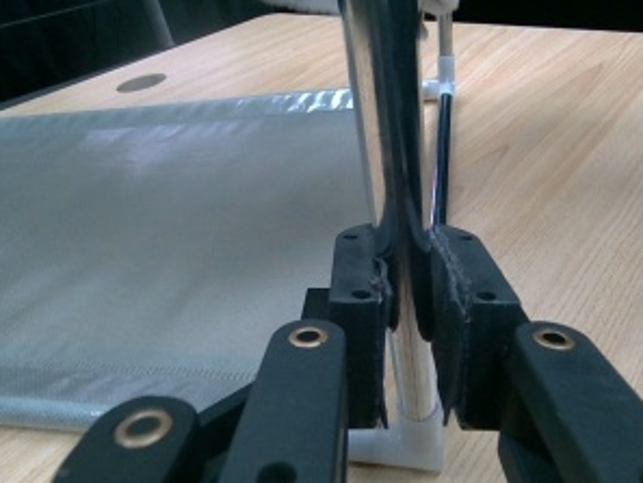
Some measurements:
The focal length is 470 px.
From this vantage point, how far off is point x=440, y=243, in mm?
Roughly 94 millimetres from the viewpoint.
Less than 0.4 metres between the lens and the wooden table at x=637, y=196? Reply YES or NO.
YES
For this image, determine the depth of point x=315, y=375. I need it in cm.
Its depth is about 6.3 centimetres.
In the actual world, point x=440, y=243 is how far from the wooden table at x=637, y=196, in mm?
~168 millimetres
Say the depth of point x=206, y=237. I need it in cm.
Somewhere near 24.3 centimetres.
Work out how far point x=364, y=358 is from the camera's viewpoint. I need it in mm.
I'd estimate 78 millimetres.
